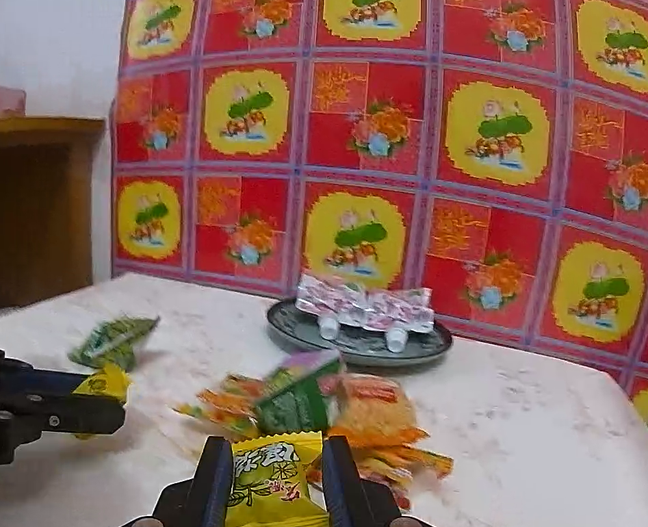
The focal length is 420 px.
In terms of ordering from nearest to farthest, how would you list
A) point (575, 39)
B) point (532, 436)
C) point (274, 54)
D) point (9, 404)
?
point (9, 404), point (532, 436), point (575, 39), point (274, 54)

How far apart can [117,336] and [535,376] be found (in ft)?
1.171

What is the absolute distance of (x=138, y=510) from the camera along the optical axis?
150 mm

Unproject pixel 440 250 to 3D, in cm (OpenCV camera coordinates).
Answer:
(12.9, -1.8, 45.5)

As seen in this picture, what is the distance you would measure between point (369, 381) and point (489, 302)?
0.253 m

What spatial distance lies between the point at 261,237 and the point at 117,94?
1.049 feet

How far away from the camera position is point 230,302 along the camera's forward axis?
1.536 feet

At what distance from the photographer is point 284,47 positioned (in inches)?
18.20

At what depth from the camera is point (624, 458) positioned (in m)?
0.214

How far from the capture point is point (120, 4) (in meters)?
0.517

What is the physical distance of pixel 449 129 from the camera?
0.429 meters

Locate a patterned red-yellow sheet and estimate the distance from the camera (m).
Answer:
[415, 120], 0.439 m

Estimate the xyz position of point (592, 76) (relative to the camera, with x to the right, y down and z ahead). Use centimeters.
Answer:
(29.8, -22.0, 36.4)

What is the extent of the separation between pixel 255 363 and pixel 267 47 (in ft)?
1.238

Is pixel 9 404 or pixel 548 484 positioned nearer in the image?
pixel 9 404

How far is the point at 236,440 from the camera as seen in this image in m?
0.206

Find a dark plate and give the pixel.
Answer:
[423,350]

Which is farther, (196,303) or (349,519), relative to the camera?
(196,303)

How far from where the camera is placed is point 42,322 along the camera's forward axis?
348 millimetres
